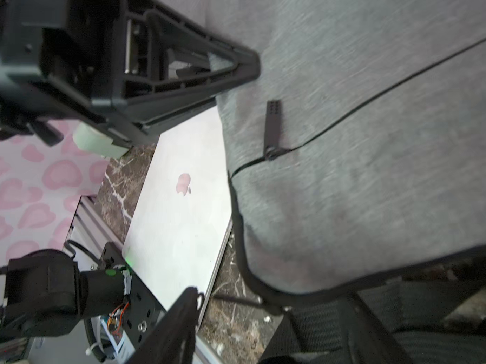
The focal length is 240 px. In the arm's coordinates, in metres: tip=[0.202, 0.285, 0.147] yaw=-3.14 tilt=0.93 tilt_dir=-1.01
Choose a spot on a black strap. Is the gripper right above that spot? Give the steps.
Black strap: at (324, 332)
Going straight down, the gripper lands at: (281, 295)
Offset right in the image ≈ -0.032 m (measured parallel to the ground, though from here the point appears right of the landing spot)
Offset up in the image ≈ -0.049 m
Image right, in the arm's axes = (cos(yaw), sin(yaw)) = (cos(-3.14), sin(-3.14)) = (-1.000, -0.002)
Image up, in the arm's axes = (-sin(yaw), cos(yaw)) = (0.002, -1.000)
Move = offset right · image right + offset up · image up = -0.032 · (-1.000, -0.002) + (-0.049) · (0.002, -1.000) = (0.032, 0.049) m
Target = tip + move = (0.202, 0.285) + (0.032, 0.049) = (0.234, 0.334) m
Length of the move = √(0.032² + 0.049²) = 0.059 m
Lined up (within 0.02 m)? 0.059 ≥ 0.02, so no
